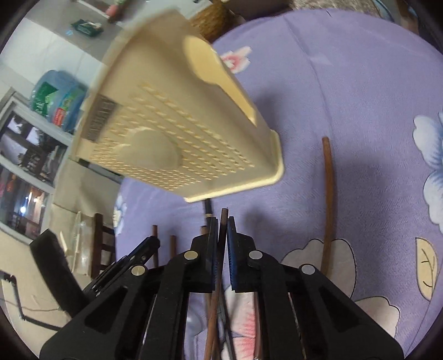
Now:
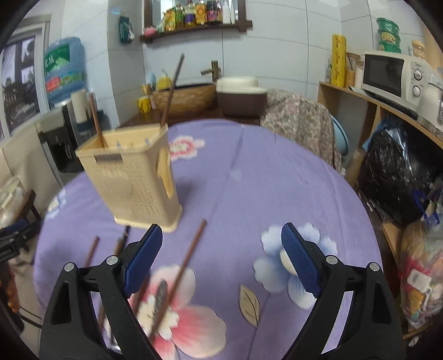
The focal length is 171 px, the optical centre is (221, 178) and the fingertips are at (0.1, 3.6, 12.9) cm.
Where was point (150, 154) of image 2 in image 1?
[157, 37]
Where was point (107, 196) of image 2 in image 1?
[153, 178]
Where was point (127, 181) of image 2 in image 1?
[158, 136]
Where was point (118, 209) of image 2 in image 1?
[181, 186]
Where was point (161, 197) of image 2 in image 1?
[237, 123]
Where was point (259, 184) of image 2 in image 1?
[358, 61]
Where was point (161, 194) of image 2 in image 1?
[232, 118]
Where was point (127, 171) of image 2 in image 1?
[143, 119]
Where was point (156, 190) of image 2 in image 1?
[221, 115]
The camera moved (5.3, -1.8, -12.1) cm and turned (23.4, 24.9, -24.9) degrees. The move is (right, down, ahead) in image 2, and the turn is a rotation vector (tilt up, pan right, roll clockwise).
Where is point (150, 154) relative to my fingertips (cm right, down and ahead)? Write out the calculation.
Same point in image 1: (157, 37)
Lens distortion: too large to triangulate
Depth by eye: about 18.1 cm
Right of the camera: about -8.1 cm
Down from the camera: about -2.8 cm
Offset = (right, down, depth) - fingertips = (-8.1, -2.8, 18.1) - (0.1, 3.6, 12.9) = (-8.2, -6.4, 5.2) cm
Between the fingers? no
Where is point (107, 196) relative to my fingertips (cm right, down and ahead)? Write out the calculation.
Same point in image 1: (153, 178)
Lens distortion: too large to triangulate
Depth by eye: about 23.3 cm
Right of the camera: about -18.6 cm
Down from the camera: about 2.9 cm
Offset = (right, down, depth) - fingertips = (-18.6, 2.9, 23.3) - (0.1, 3.6, 12.9) = (-18.7, -0.7, 10.4) cm
Between the fingers? no
